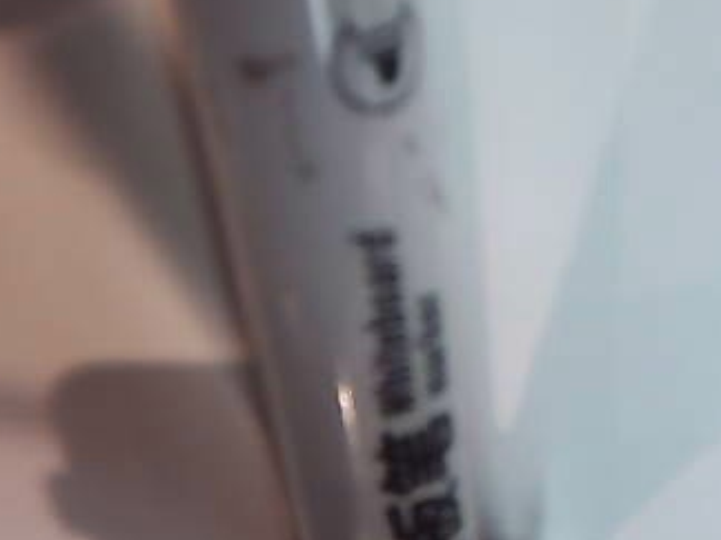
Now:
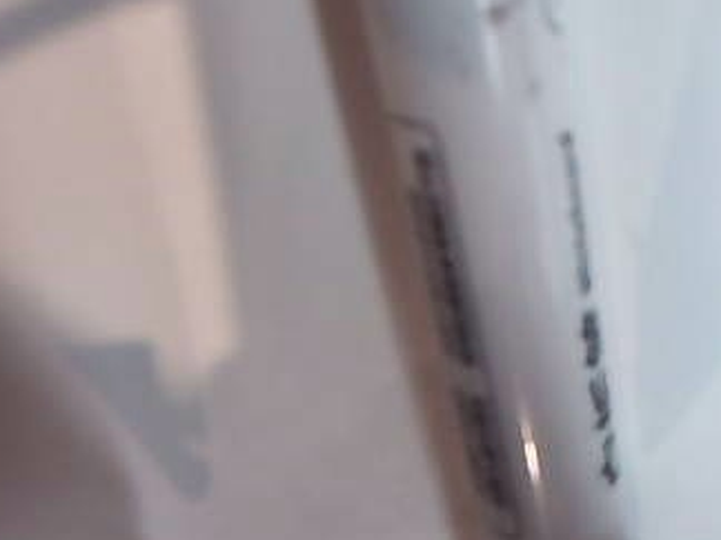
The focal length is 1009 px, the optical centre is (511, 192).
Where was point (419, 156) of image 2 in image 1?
moved
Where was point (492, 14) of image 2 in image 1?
moved
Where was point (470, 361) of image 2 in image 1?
moved
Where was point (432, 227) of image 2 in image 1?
moved
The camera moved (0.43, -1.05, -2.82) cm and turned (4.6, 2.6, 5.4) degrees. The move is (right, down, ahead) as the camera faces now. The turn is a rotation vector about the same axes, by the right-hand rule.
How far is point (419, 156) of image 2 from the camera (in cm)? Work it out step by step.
Same point in image 1: it moved, so can't triangulate
Estimated depth ≈ 8.3 cm
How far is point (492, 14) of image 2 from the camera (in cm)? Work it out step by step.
Same point in image 1: it moved, so can't triangulate
Estimated depth ≈ 7.9 cm
